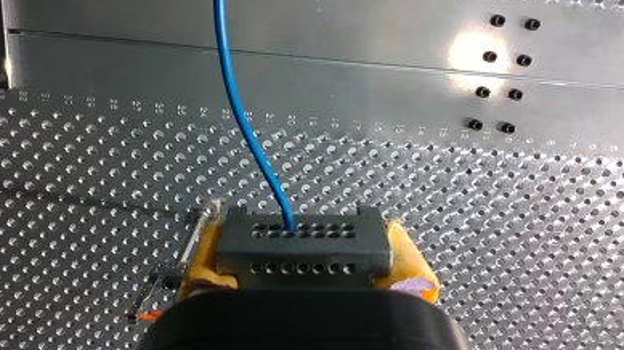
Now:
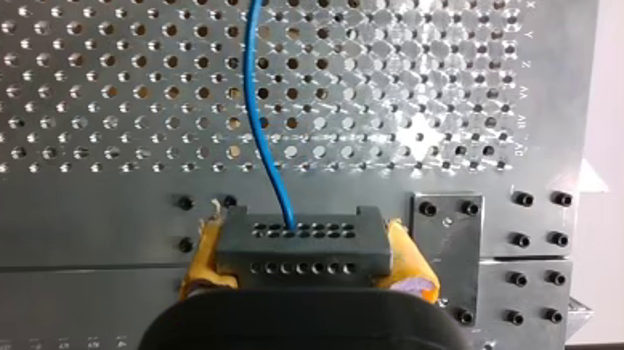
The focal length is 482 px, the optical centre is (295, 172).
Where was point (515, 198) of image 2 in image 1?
out of view
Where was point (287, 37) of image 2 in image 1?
out of view
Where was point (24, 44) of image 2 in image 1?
out of view
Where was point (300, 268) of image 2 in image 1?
moved
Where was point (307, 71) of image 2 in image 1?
out of view
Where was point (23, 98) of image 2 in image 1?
out of view
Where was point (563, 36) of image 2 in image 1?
out of view
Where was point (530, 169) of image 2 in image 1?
out of view
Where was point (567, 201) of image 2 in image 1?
out of view
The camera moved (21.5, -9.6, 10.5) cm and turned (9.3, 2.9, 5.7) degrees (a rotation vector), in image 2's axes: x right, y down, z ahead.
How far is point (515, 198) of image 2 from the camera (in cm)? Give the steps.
In image 1: out of view, so can't triangulate
Depth by eye ~ 35.2 cm
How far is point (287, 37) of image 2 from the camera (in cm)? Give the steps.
In image 1: out of view, so can't triangulate
Depth by eye ~ 32.2 cm
